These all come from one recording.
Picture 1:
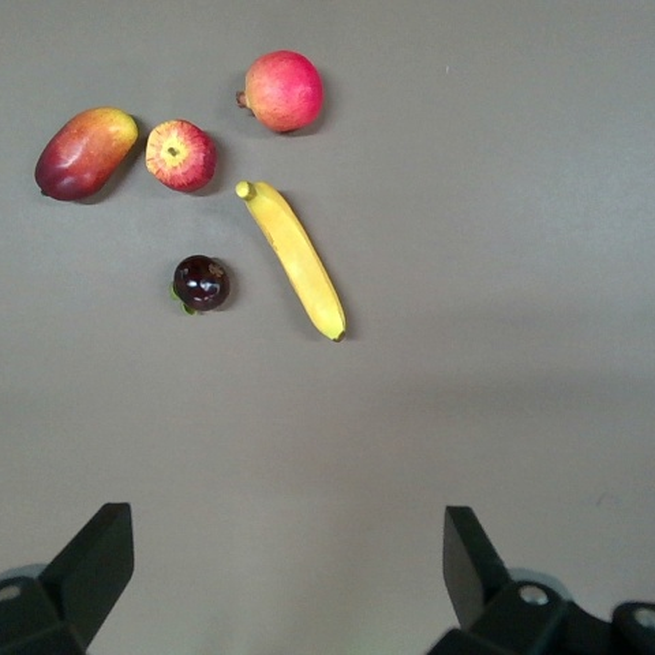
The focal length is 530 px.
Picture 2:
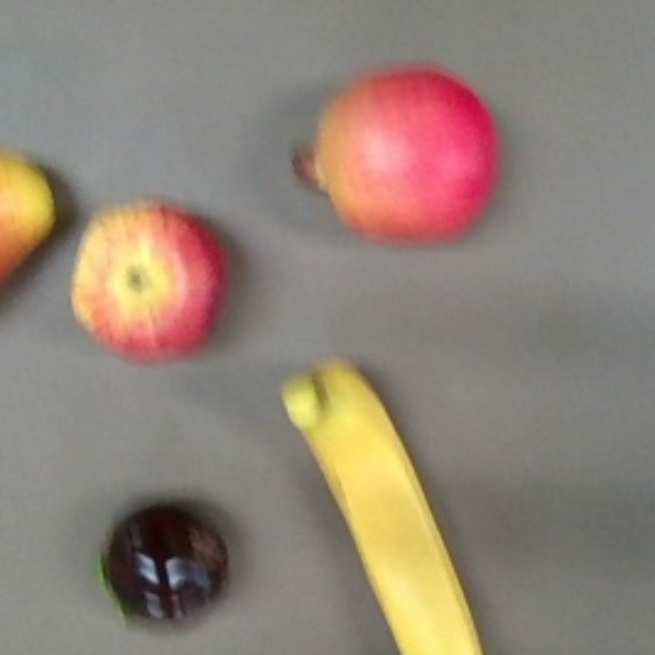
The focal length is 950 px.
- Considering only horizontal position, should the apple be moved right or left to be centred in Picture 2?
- right
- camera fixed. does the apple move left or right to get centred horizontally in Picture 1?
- right
